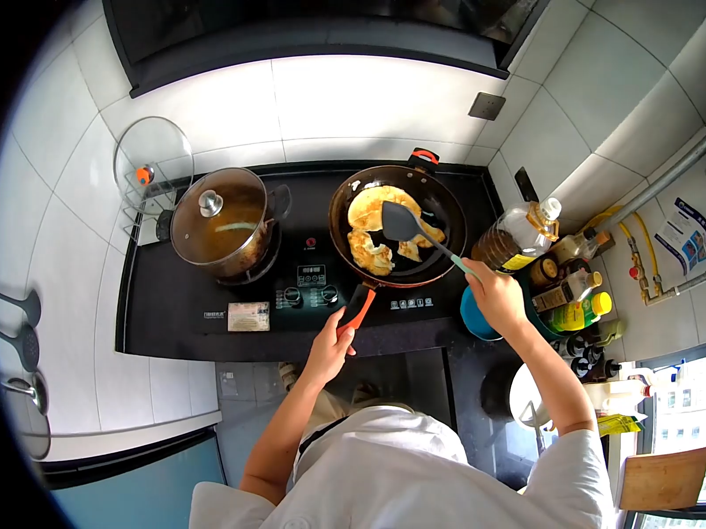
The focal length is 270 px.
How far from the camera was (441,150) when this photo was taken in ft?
2.586

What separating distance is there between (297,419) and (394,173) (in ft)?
2.004

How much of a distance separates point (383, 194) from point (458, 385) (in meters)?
0.546

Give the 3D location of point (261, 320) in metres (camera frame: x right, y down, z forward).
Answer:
(-0.241, 0.141, 0.665)

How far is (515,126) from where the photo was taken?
2.157 ft

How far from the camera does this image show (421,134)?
2.403 ft

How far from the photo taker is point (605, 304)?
0.423 m

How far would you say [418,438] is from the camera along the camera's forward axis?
38.4cm

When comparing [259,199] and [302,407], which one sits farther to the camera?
[259,199]

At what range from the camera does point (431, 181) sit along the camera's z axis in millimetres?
667

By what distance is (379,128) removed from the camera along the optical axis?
727mm

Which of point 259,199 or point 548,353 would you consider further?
point 259,199

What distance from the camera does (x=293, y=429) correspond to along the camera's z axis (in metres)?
0.357

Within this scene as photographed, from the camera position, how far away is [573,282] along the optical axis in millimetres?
516

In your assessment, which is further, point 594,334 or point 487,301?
point 594,334

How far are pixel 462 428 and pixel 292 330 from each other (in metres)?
0.512

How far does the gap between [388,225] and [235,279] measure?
41.5 centimetres

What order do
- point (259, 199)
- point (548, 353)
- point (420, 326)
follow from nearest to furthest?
point (548, 353), point (259, 199), point (420, 326)

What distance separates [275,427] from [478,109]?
874 millimetres

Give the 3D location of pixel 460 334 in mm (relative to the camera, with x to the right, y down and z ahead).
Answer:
(282, 189, 665)

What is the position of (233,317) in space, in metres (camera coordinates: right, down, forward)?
(-0.325, 0.139, 0.670)

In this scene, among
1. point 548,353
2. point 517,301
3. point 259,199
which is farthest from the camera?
point 259,199

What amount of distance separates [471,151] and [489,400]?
81.6 cm
